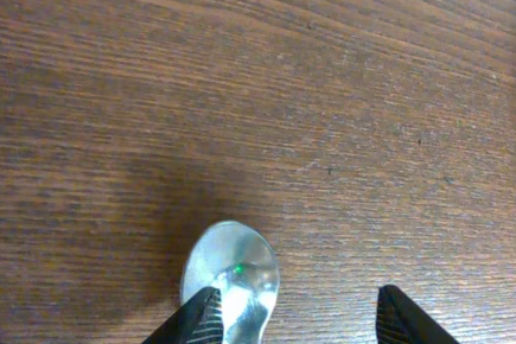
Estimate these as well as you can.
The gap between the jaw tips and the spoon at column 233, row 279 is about 2 cm.
